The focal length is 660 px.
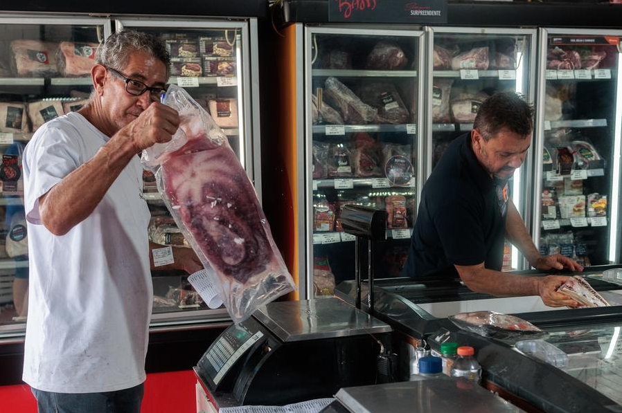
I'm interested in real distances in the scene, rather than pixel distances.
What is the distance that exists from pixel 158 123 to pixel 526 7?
9.59 feet

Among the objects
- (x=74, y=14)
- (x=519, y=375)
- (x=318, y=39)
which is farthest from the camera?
(x=318, y=39)

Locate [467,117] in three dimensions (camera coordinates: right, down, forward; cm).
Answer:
(98, -56, 410)

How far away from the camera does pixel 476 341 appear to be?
1483mm

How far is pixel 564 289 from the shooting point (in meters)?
2.01

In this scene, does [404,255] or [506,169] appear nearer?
[506,169]

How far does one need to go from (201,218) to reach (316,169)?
7.49ft

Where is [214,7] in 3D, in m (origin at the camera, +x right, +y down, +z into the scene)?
(-0.49, -1.02, 3.36)

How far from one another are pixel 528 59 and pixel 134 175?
2.84m

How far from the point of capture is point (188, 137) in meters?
1.70

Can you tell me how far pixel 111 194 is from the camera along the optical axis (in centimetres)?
179

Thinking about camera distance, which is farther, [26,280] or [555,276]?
[26,280]

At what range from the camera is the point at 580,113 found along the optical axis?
4398 mm

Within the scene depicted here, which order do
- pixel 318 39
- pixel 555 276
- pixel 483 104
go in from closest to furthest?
1. pixel 555 276
2. pixel 483 104
3. pixel 318 39

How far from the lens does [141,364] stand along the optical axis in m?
1.88

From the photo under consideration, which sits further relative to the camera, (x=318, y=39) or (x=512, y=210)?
(x=318, y=39)

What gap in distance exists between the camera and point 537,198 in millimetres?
4008

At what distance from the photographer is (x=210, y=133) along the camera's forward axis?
176 centimetres

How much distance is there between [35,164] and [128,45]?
0.41 meters

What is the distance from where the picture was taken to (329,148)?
4.02m

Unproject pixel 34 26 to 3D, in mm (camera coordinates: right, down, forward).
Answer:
(-1459, -949, 3467)

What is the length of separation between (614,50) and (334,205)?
2.07 m

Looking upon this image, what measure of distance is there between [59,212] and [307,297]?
7.43ft
